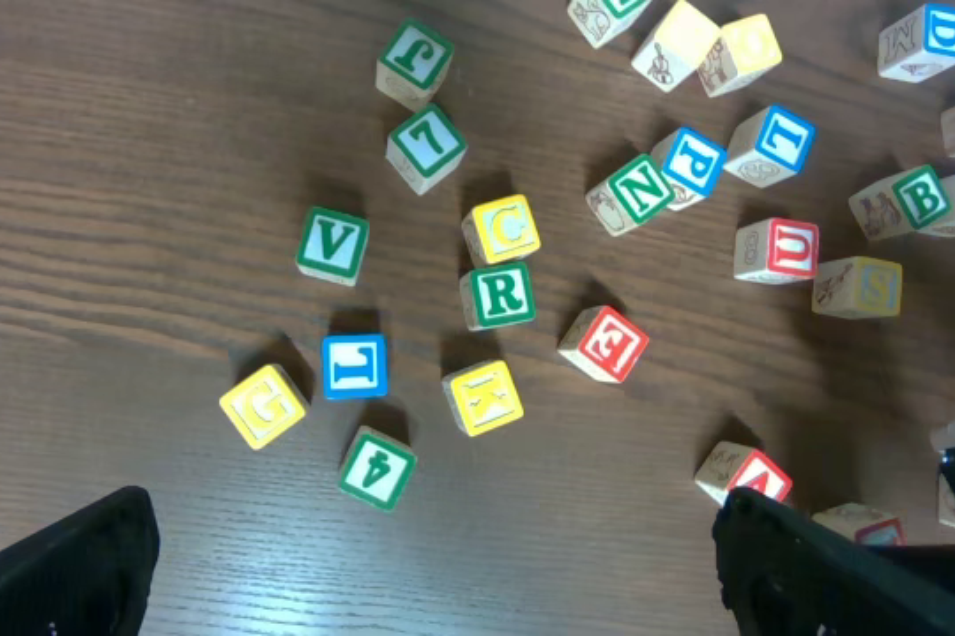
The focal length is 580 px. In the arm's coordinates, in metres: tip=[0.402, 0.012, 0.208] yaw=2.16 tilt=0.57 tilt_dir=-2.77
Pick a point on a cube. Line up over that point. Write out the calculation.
Cube: at (924, 43)
Where the gripper would land: (373, 426)
Gap right in the image: about 0.314 m
Gap up in the image: about 0.223 m
Image right, in the arm's axes = (cos(yaw), sin(yaw)) = (cos(2.16), sin(2.16)) = (-0.556, 0.831)
Image up, in the arm's axes = (-sin(yaw), cos(yaw)) = (-0.831, -0.556)
Move = gap right * image right + gap up * image up = 0.314 * (-0.556, 0.831) + 0.223 * (-0.831, -0.556) = (-0.360, 0.137) m
Target = tip + move = (0.402, 0.012) + (-0.360, 0.137) = (0.042, 0.149) m
Distance to move = sqrt((-0.360)^2 + 0.137^2) = 0.385 m
Lined up before moving (within 0.02 m)? 0.385 >= 0.02, so no
